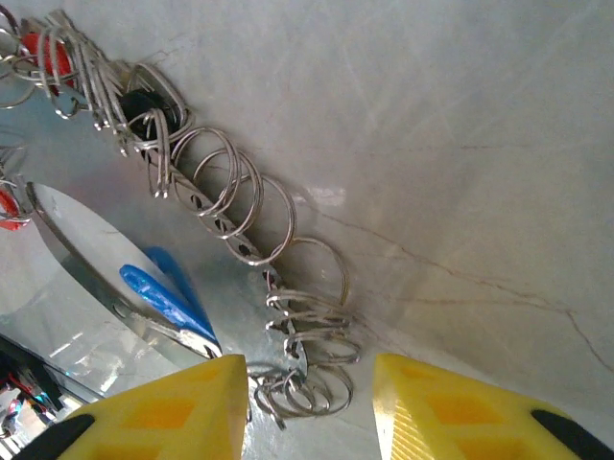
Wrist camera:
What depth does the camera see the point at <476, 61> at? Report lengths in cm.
It's 6.1 centimetres away.

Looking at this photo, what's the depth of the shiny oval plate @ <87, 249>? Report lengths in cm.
Somewhere near 17.3 centimetres.

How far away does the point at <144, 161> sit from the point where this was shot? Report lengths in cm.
It's 11.6 centimetres away.

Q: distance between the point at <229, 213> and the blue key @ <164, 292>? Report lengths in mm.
Around 56 millimetres, point to point.

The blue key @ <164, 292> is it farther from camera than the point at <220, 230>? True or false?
true

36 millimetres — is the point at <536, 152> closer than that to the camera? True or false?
false

